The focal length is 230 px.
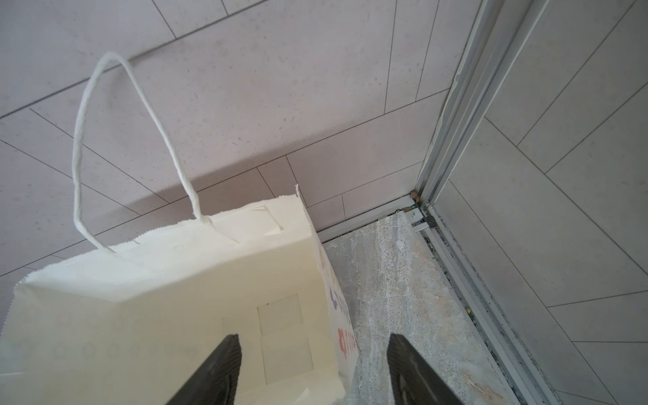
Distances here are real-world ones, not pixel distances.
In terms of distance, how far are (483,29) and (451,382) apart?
0.376 metres

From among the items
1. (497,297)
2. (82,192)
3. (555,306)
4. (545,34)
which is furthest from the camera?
(497,297)

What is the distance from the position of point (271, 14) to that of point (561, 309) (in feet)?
1.320

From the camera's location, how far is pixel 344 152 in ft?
0.968

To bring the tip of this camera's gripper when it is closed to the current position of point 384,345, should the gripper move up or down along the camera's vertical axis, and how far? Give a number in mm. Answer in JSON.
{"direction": "down", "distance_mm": 124}

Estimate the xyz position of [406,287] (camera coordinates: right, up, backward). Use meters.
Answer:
(0.151, -0.101, -0.362)

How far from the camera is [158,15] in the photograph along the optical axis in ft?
0.462

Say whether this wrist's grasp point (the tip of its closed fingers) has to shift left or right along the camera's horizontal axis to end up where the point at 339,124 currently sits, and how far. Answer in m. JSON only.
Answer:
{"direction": "right", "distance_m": 0.032}

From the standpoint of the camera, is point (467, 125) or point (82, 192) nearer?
point (82, 192)

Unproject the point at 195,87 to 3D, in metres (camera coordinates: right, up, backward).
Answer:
(-0.093, 0.098, -0.181)

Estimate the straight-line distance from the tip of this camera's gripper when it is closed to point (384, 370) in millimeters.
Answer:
294

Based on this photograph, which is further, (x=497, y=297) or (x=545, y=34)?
(x=497, y=297)

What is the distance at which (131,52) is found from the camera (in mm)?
151

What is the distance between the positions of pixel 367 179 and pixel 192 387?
0.340 metres

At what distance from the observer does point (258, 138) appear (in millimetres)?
238

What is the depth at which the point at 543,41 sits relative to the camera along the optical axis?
0.186 metres

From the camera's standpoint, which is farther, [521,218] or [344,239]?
[344,239]

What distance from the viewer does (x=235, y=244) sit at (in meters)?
0.195

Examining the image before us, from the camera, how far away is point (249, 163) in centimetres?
26.3

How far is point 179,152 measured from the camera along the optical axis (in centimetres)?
22.2

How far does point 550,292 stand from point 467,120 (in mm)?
212

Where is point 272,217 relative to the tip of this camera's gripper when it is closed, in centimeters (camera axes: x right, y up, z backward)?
(-2.9, 5.1, -7.7)

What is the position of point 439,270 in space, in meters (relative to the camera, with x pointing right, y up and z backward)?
(0.211, -0.080, -0.376)

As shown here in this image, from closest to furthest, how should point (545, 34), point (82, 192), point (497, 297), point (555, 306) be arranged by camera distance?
1. point (545, 34)
2. point (82, 192)
3. point (555, 306)
4. point (497, 297)

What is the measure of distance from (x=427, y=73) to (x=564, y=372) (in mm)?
380

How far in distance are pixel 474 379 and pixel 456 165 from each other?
0.275 meters

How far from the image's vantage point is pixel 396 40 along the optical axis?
197 mm
